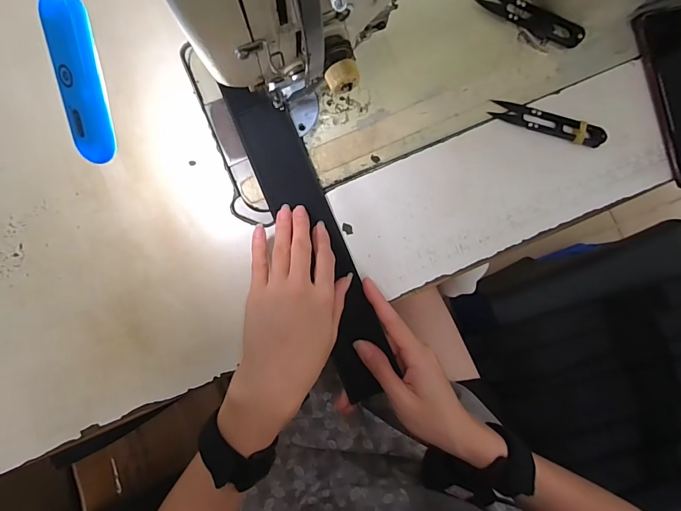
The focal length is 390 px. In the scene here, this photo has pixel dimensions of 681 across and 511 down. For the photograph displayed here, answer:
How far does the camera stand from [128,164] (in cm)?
36.0

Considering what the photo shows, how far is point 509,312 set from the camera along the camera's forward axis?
0.800 metres

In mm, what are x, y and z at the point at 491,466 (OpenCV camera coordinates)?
(125, 176, 335)

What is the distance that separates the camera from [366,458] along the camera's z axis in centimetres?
48.5

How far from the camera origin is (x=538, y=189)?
0.371 meters

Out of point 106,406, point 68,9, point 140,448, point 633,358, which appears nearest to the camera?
point 68,9

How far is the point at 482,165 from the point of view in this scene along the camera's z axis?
36.9 centimetres

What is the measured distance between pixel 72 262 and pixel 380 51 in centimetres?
34.5

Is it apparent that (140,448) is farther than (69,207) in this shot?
Yes

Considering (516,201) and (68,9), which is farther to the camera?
(516,201)

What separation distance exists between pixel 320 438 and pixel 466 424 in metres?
0.212

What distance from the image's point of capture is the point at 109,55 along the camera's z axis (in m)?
0.356

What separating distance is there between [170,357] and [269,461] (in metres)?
0.129

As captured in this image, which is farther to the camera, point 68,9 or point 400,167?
point 400,167

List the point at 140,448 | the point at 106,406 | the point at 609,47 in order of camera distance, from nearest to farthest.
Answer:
the point at 106,406
the point at 609,47
the point at 140,448

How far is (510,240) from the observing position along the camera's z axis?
0.364 metres

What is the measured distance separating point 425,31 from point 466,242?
0.200 meters

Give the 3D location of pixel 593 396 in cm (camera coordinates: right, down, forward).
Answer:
(47.9, 26.8, 77.3)

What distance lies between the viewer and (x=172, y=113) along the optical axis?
36.5 cm

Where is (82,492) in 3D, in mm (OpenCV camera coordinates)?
(-363, 332, 540)

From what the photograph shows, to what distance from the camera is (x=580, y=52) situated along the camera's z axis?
0.375 m

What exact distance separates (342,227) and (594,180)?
233 mm

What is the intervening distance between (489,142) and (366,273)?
0.165 m
